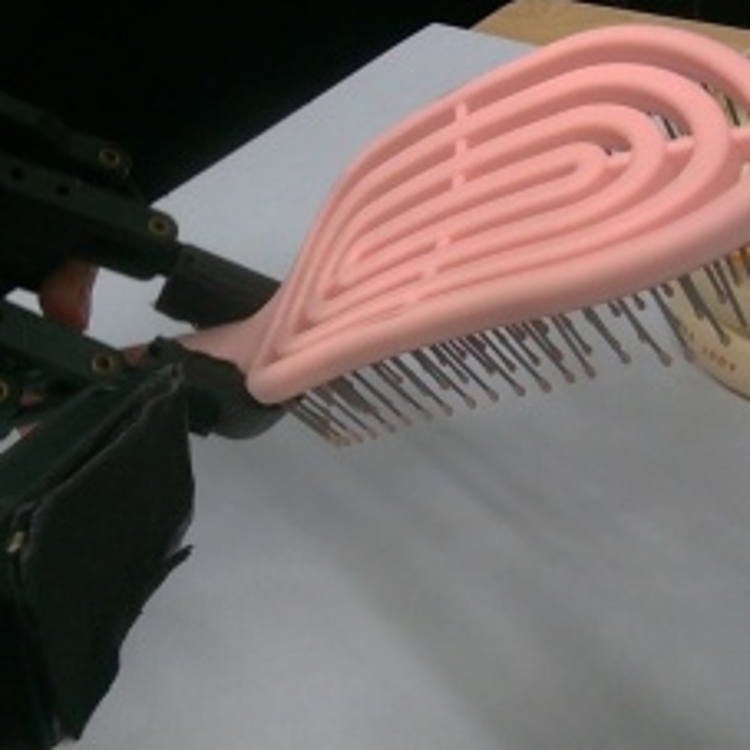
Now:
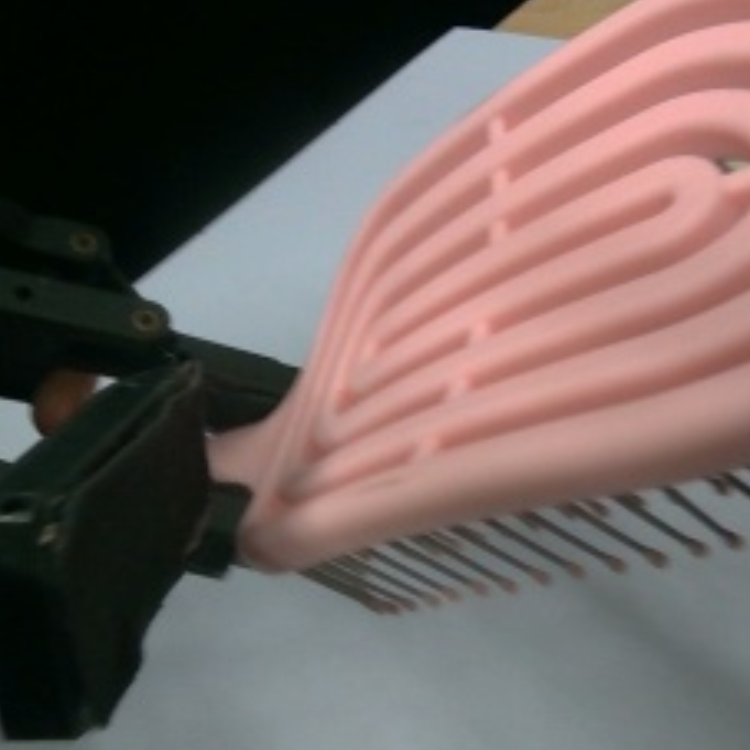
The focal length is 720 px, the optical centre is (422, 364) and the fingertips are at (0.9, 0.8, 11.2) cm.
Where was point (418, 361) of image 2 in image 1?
[396, 261]
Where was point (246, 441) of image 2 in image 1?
[234, 331]
